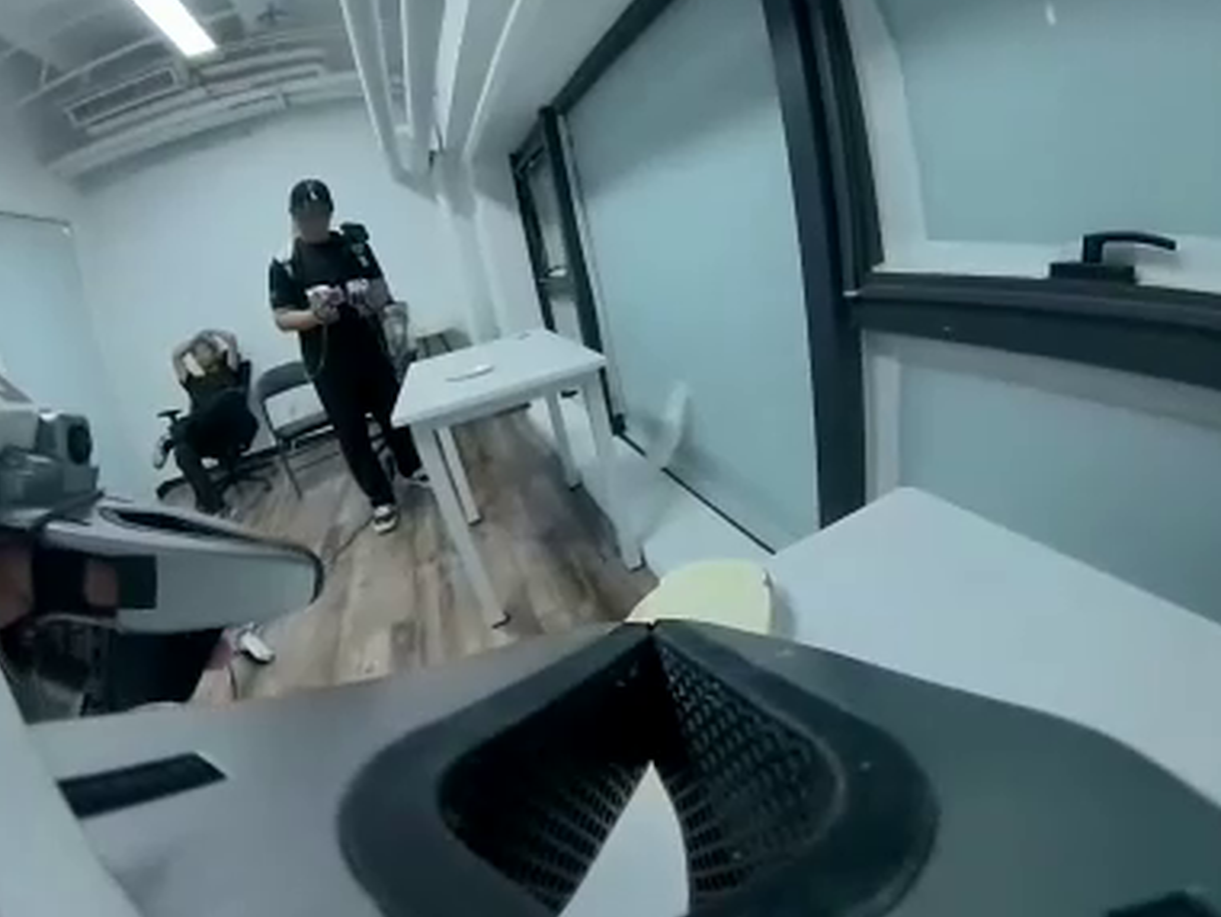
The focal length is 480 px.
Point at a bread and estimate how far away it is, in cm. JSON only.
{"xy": [706, 591], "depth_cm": 41.0}
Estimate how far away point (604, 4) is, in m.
1.189
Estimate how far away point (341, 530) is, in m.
2.187
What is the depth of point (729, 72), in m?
1.046
